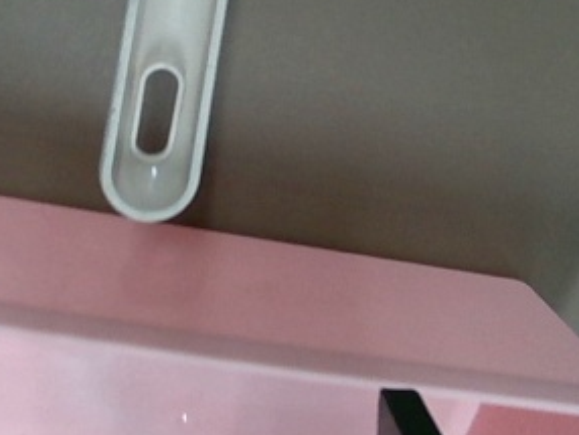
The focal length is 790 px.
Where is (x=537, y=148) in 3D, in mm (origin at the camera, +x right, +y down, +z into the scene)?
(111, -32, 367)

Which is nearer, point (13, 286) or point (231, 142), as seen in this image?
point (13, 286)

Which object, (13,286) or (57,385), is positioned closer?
(13,286)

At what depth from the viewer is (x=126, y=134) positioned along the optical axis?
24.9 cm

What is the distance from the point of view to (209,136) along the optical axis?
0.340 m

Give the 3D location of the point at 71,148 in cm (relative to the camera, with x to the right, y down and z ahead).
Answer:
(-9.5, -3.0, 33.2)

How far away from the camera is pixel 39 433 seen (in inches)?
15.82

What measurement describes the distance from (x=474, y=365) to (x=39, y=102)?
203 mm

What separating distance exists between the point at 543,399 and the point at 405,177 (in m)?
0.112

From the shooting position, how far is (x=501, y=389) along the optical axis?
0.300m

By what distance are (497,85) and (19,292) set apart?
21.7cm

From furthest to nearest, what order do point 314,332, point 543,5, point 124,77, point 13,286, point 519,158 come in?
1. point 519,158
2. point 543,5
3. point 314,332
4. point 13,286
5. point 124,77

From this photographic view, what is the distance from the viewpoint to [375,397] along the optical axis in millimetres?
422

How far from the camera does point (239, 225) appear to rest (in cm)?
36.4

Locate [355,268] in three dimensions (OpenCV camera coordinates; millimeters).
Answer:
(28, 22, 362)

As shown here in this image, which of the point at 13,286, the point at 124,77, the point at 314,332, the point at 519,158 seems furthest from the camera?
the point at 519,158

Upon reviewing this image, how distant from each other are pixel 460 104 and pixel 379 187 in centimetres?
5.1

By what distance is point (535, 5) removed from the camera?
0.333 metres

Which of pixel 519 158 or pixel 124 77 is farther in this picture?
pixel 519 158

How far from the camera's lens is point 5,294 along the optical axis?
0.271 meters

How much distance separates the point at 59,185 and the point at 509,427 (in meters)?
0.246

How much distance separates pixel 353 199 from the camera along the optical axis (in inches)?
14.41

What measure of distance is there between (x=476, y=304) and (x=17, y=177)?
0.209 m
